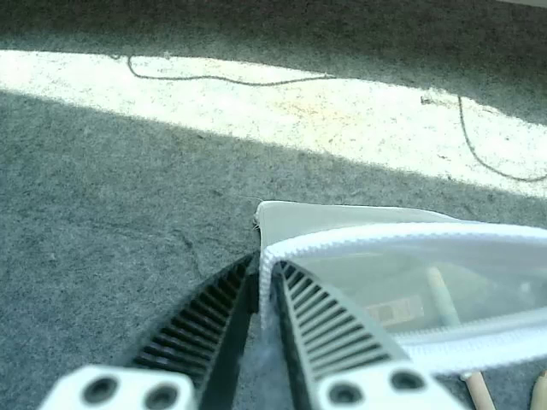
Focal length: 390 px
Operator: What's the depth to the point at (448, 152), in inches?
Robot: 13.1 in
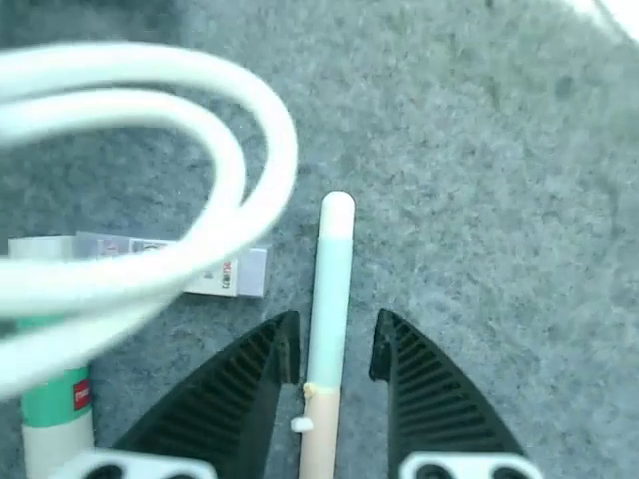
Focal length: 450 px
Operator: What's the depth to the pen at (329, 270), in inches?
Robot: 5.8 in
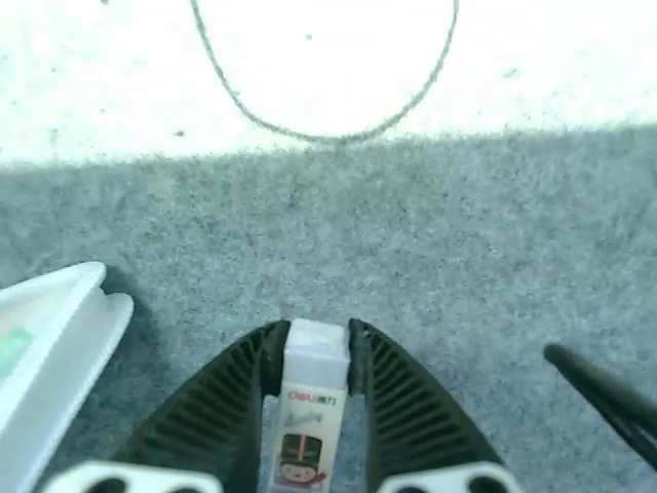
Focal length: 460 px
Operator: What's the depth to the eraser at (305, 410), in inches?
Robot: 4.5 in
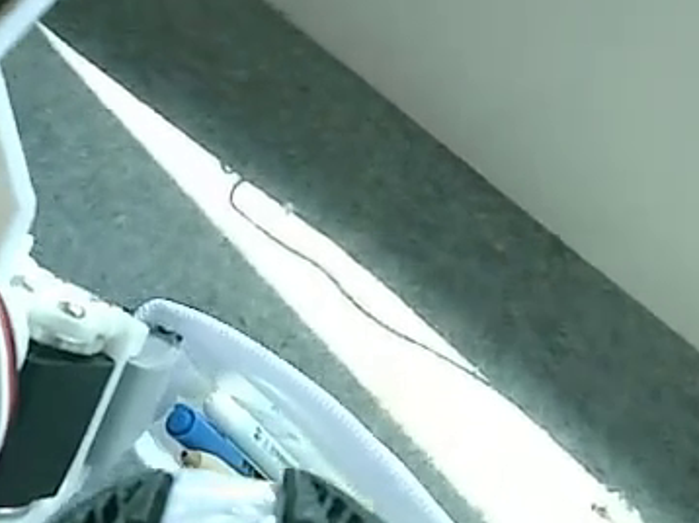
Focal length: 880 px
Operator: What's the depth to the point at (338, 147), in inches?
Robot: 22.8 in
